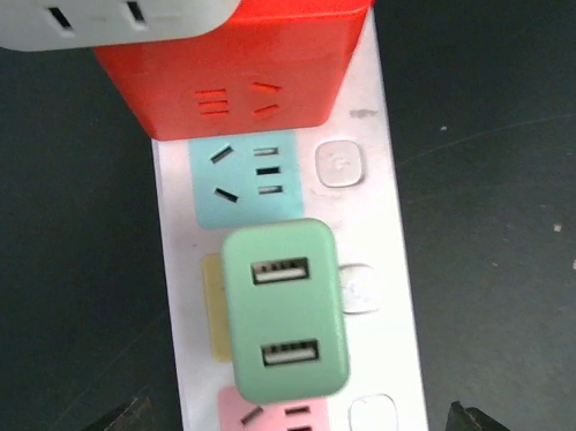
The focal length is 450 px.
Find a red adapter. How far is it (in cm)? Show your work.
Position in the image: (267, 72)
Edge pixels: (110, 76), (351, 53)
Apparent size = √((351 − 110)² + (76 − 53)²) = 242 px
Physical size ≈ 5.6 cm
Distance from the camera = focal length × physical size / apparent size = 450 × 5.6 / 242 = 10.4 cm
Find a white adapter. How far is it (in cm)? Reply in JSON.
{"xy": [15, 22], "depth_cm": 7.4}
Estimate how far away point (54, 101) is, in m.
0.17
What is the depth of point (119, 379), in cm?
16.7
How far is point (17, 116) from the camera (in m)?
0.17
